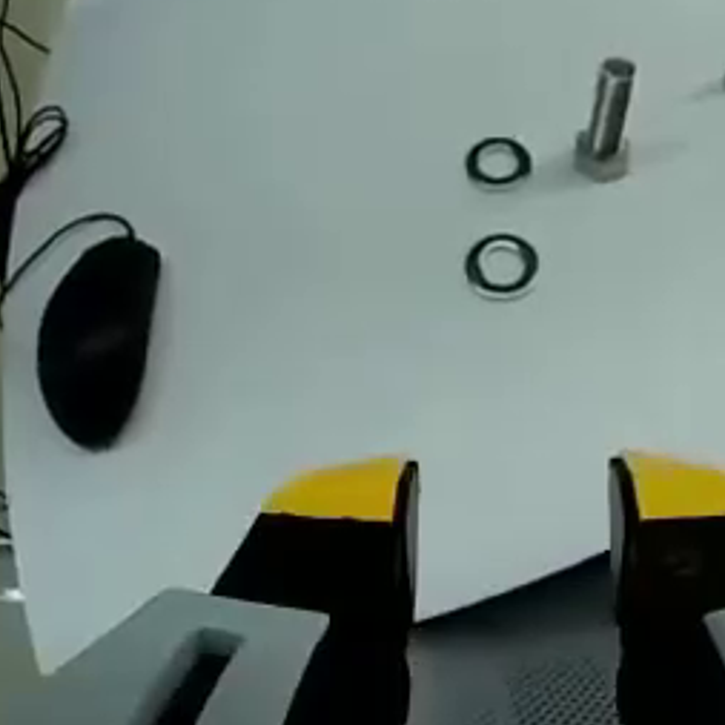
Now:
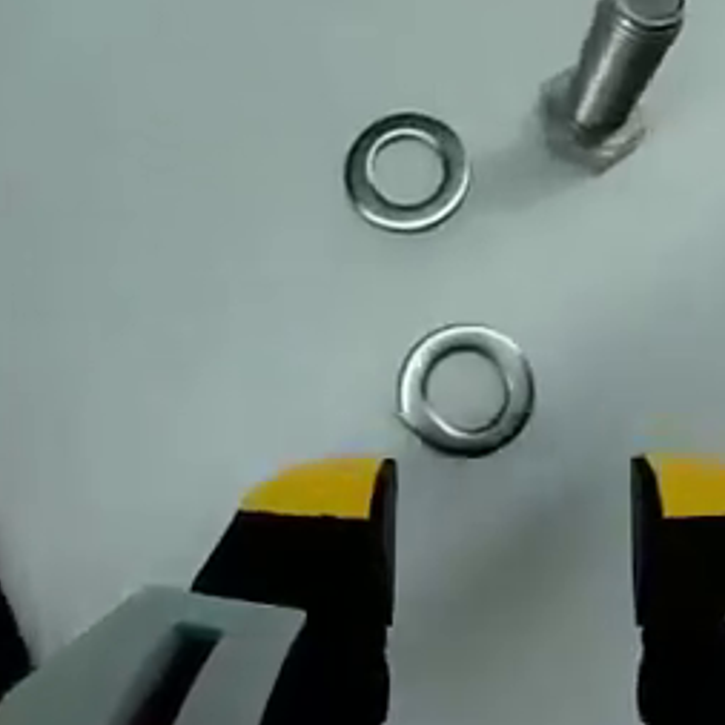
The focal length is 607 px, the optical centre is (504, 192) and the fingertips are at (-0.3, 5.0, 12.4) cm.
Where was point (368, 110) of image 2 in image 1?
[482, 134]
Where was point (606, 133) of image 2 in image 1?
[606, 157]
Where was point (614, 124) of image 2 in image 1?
[610, 151]
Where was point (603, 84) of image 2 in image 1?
[603, 126]
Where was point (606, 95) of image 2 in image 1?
[604, 132]
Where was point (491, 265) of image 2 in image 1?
[533, 216]
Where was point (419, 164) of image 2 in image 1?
[505, 162]
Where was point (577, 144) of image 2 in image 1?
[591, 164]
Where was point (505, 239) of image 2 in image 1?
[543, 205]
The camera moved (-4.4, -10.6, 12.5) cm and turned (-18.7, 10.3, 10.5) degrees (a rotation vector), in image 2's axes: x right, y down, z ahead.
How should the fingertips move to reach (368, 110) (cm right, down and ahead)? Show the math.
Same point in image 1: (482, 134)
Lens distortion: small
With the camera's turn undone = (482, 134) rotated by (18.7, -10.3, -10.5) degrees = (332, -67)
Disparity in y = -67 − 110 = -177 px
Pixels from centre = -67 − 192 = -259 px
Depth = (focal length × move down − pixels from centre × move ahead) / disparity = (607 × (-10.6) − (-259) × 12.5) / (-177) = (-6434.2 − (-3237.5)) / (-177) = -3196.7 / (-177) = 18.1 cm
Right of the camera = (x − centre x) × depth / focal length = (368 − 504) × 18.1 / 607 = -4.1 cm
Down from the camera = (y − centre y) × depth / focal length = (110 − 192) × 18.1 / 607 = -2.4 cm
From the fingertips = (right, down, depth) − fingertips = (-4.1, -2.4, 18.1) − (-0.3, 5.0, 12.4) = (-3.8, -7.4, 5.7) cm
Would the fingertips close on that exact spot? no
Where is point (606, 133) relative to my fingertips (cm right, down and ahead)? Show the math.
Same point in image 1: (606, 157)
Lens distortion: small
With the camera's turn undone = (606, 157) rotated by (18.7, -10.3, -10.5) degrees = (472, -60)
Disparity in y = -60 − 133 = -193 px
Pixels from centre = -60 − 192 = -252 px
Depth = (focal length × move down − pixels from centre × move ahead) / disparity = (607 × (-10.6) − (-252) × 12.5) / (-193) = (-6434.2 − (-3150)) / (-193) = -3284.2 / (-193) = 17.0 cm
Right of the camera = (x − centre x) × depth / focal length = (606 − 504) × 17.0 / 607 = 2.9 cm
Down from the camera = (y − centre y) × depth / focal length = (133 − 192) × 17.0 / 607 = -1.7 cm
From the fingertips = (right, down, depth) − fingertips = (2.9, -1.7, 17.0) − (-0.3, 5.0, 12.4) = (3.2, -6.7, 4.6) cm
Would the fingertips close on that exact spot? no
